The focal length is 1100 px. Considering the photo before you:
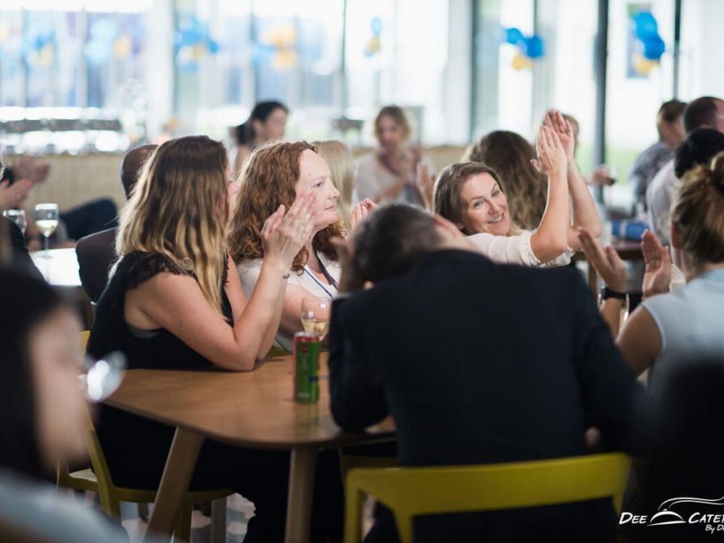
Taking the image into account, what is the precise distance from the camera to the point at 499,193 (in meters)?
3.66

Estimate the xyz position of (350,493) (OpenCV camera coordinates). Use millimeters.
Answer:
(-21, 413, 2053)

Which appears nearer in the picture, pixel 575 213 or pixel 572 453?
pixel 572 453

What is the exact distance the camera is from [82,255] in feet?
12.5

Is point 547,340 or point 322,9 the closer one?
point 547,340

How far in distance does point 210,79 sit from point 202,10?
814 millimetres

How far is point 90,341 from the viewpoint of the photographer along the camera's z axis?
9.06ft

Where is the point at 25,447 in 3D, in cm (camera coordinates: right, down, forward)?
(-38, 20, 123)

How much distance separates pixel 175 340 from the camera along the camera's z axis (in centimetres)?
274

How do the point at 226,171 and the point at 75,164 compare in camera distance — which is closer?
the point at 226,171

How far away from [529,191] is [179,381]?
2.24m

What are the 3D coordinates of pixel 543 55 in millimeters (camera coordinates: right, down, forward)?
(2113, -2520, 12870)

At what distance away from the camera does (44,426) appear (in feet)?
4.09

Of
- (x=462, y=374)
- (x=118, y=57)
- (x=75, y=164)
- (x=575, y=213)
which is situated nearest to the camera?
(x=462, y=374)

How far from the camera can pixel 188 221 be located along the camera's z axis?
9.17 feet

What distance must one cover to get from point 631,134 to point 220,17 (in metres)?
5.07

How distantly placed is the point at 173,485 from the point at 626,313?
1.37 meters

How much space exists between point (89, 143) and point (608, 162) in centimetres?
539

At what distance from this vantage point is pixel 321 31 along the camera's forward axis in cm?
1347

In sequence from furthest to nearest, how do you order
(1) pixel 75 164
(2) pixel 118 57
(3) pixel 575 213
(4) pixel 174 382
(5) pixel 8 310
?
(2) pixel 118 57 > (1) pixel 75 164 > (3) pixel 575 213 > (4) pixel 174 382 > (5) pixel 8 310

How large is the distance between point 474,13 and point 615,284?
39.6 feet

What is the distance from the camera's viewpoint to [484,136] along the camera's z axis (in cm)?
462

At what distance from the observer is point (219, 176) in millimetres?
2865
